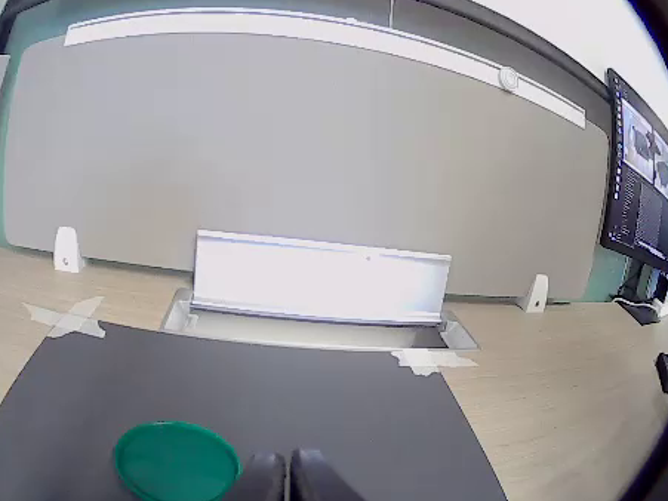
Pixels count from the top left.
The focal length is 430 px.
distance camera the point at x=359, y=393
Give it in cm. 35.0 cm
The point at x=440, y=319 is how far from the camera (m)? 0.542 m
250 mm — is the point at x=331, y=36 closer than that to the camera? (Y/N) N
